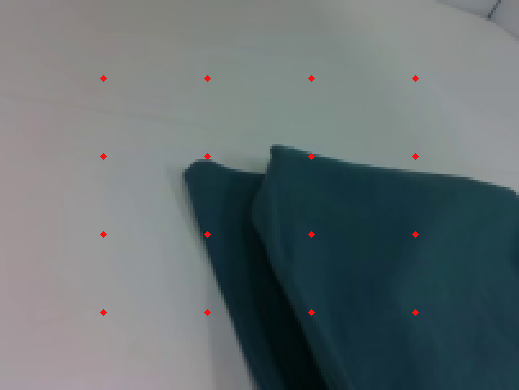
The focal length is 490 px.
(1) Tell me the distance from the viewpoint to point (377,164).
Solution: 41.9cm
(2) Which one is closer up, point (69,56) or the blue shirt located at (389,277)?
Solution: the blue shirt located at (389,277)
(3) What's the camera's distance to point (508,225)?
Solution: 40.0cm
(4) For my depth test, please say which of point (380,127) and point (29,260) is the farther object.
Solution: point (380,127)
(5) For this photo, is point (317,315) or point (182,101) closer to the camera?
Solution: point (317,315)
